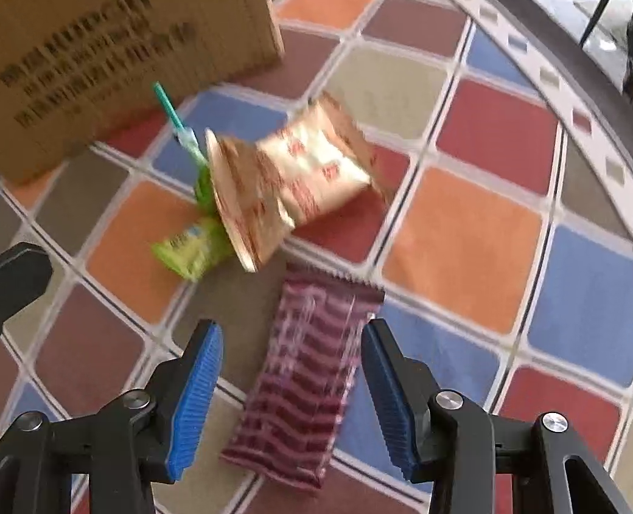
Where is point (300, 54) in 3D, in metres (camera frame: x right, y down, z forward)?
(-0.009, -0.136, 0.226)

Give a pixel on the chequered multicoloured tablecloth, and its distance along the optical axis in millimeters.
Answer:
(457, 252), 167 millimeters

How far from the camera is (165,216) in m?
0.20

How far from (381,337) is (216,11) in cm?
18.6

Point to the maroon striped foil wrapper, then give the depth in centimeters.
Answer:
(309, 387), 14.9 centimeters

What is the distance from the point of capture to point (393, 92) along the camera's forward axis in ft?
0.67

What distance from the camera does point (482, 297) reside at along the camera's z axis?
0.16 metres

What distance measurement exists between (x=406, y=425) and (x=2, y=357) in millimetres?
254

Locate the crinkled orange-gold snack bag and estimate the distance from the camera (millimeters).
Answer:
[293, 179], 150 millimeters

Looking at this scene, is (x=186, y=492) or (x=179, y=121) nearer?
(x=186, y=492)

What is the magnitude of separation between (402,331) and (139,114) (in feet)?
0.69

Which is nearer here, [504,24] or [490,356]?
[490,356]

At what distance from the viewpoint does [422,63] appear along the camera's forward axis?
21.0cm

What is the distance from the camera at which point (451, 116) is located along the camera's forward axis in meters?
0.19

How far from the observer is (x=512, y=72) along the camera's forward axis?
0.654ft

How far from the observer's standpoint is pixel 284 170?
5.89 inches

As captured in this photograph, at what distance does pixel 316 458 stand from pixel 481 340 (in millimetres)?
86

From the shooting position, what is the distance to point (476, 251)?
0.546 ft

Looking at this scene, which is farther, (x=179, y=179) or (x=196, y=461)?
(x=179, y=179)

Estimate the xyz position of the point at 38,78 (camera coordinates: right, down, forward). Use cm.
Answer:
(-16.2, -10.2, 15.6)
